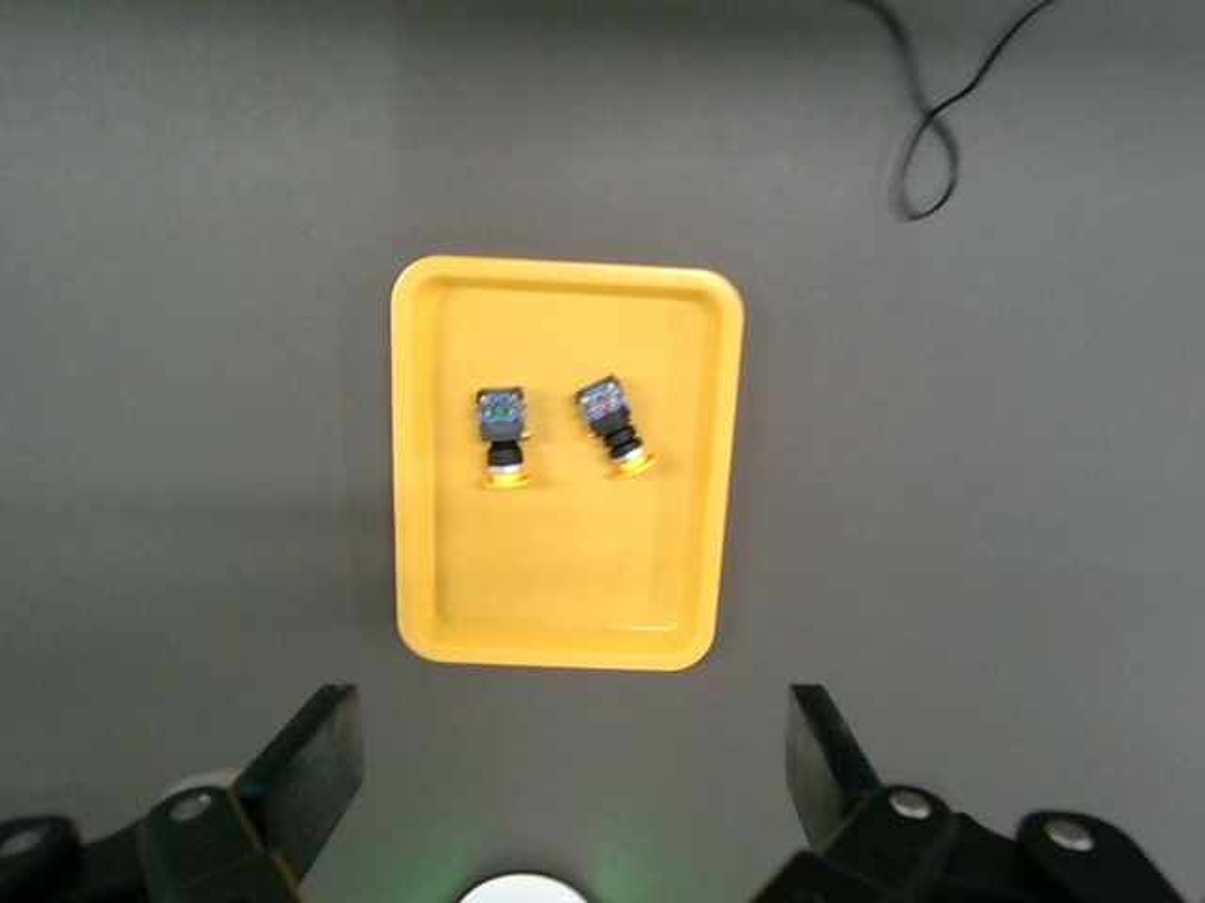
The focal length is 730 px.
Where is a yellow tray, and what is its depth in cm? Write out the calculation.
Location: (578, 569)
Edges: (551, 664), (569, 264)
Apparent span = sqrt((569 - 551)^2 + (664 - 264)^2) = 400 px
True span: about 33.5 cm
Depth = focal length * true span / apparent span = 730 * 33.5 / 400 = 61.1 cm
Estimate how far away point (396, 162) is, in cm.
55.4
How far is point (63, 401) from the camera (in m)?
0.593
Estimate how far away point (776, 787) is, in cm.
68.6
